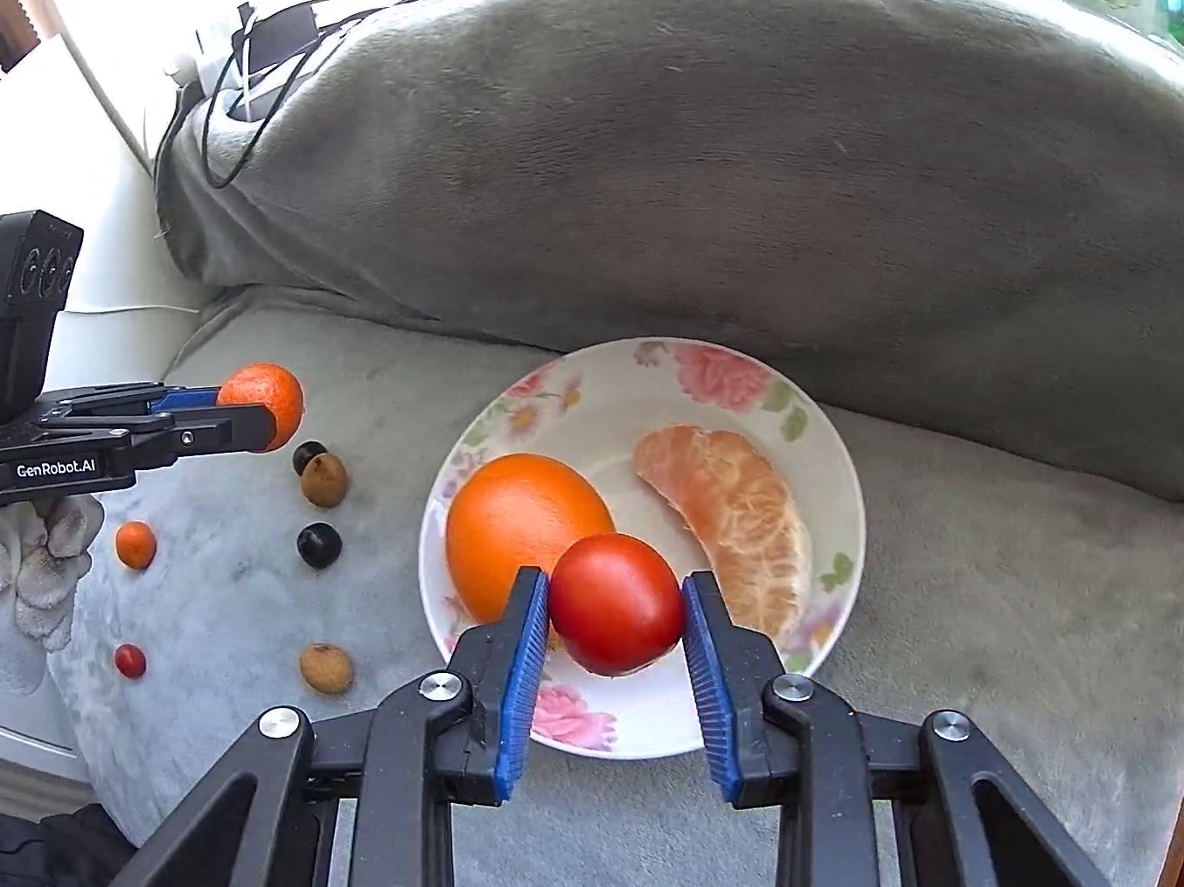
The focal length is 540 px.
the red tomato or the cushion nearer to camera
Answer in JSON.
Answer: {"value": "red tomato"}
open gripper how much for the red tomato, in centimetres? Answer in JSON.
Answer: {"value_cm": 2.9}
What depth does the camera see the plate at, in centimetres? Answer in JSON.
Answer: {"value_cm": 20.1}
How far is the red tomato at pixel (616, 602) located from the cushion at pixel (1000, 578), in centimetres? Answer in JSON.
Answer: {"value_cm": 18.1}
